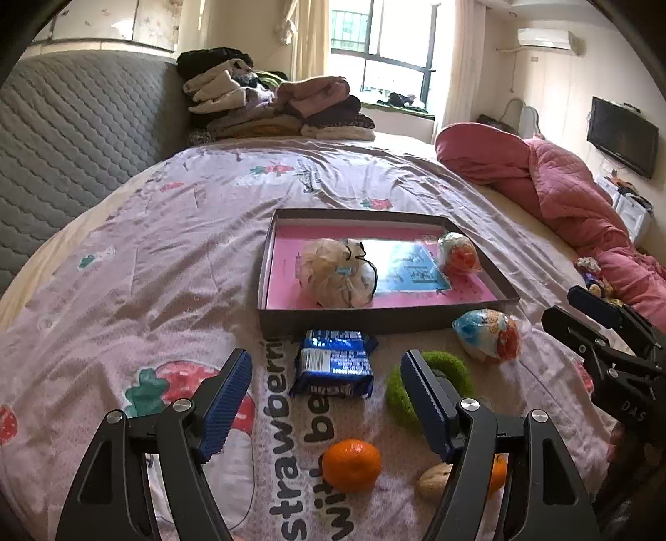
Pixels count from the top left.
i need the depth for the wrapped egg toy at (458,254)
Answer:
That's 30.6 cm.
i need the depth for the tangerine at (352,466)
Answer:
That's 13.2 cm.
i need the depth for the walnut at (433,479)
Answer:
That's 12.8 cm.
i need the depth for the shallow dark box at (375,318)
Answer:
That's 23.1 cm.
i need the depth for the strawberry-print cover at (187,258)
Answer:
That's 30.7 cm.
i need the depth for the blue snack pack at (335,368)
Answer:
That's 18.7 cm.
